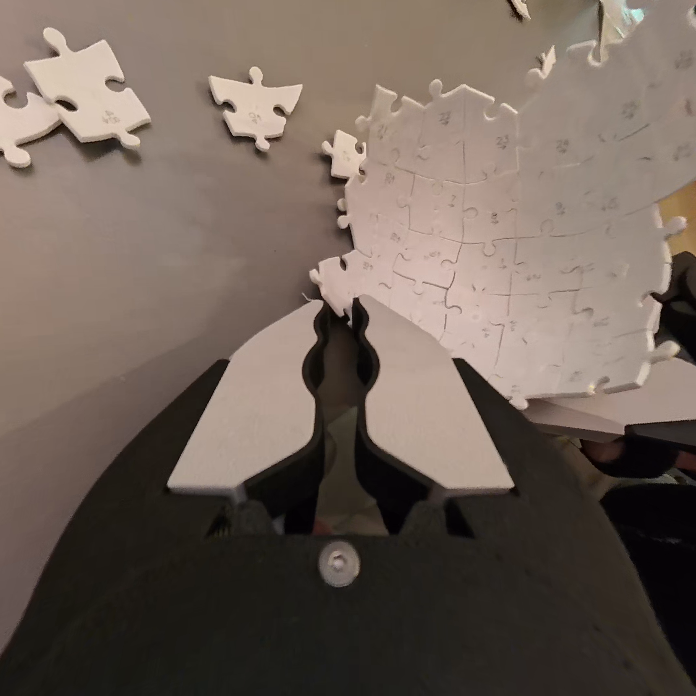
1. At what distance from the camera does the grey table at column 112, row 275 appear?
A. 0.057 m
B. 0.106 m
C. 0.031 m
B
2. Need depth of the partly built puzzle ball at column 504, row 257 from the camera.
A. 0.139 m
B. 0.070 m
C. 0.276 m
A
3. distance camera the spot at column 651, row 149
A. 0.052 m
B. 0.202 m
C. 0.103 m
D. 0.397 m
C
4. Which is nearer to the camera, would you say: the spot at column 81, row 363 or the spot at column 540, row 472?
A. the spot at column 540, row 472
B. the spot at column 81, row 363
A
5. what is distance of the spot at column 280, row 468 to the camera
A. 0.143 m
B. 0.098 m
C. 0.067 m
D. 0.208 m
C
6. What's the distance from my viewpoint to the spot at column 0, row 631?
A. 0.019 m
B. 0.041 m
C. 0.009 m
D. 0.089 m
D
